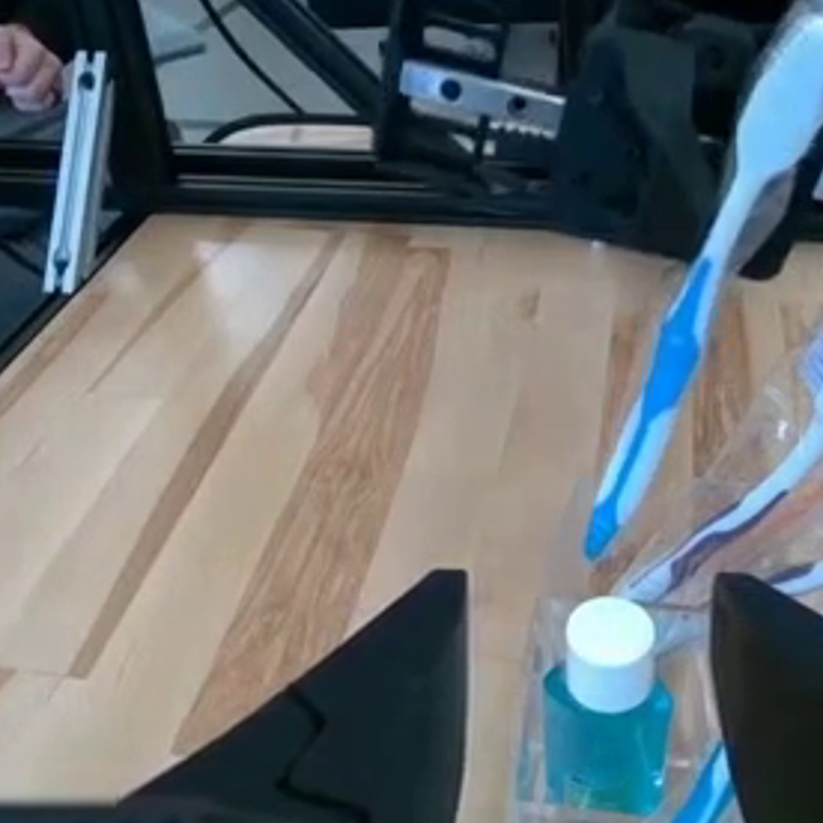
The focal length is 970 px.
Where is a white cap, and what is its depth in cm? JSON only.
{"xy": [606, 630], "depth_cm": 24.3}
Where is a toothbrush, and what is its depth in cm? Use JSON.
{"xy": [812, 52], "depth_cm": 18.9}
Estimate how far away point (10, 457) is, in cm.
44.9
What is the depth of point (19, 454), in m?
0.45
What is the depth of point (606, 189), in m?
0.26
